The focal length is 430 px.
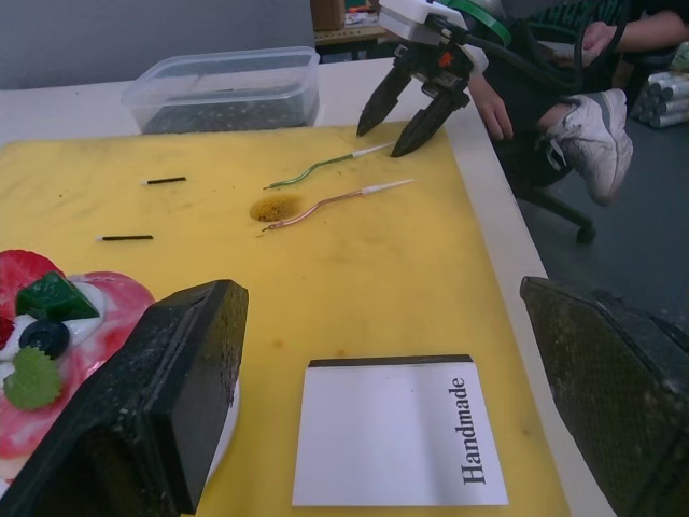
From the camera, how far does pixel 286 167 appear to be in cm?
38.0

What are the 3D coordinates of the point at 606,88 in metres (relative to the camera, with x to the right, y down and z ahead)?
(0.587, -0.392, 0.951)

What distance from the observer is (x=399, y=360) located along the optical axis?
221 mm

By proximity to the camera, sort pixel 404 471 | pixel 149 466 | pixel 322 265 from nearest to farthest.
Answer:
pixel 149 466 < pixel 404 471 < pixel 322 265

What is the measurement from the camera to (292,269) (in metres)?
0.281

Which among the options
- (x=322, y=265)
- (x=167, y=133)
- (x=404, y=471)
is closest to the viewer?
(x=404, y=471)

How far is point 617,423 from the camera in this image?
6.6 centimetres

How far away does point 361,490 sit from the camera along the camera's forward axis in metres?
0.177

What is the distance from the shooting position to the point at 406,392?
20.7 cm

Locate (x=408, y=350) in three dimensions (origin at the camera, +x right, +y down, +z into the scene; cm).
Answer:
(3.3, 4.8, 22.7)

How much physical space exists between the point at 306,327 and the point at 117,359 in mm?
182

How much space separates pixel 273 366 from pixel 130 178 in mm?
273

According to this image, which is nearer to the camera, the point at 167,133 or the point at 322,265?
the point at 322,265

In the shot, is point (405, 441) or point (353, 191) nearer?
point (405, 441)

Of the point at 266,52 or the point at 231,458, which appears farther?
the point at 266,52

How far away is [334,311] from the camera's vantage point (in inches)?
9.89

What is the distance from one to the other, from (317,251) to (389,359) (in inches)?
3.92

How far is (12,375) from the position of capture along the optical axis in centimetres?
12.9

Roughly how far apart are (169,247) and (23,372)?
0.634ft

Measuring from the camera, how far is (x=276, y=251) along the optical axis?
0.296m

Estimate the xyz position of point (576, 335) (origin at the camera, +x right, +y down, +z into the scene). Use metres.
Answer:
(0.042, 0.014, 0.078)

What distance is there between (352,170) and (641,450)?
1.059 feet

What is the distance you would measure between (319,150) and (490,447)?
0.296 metres
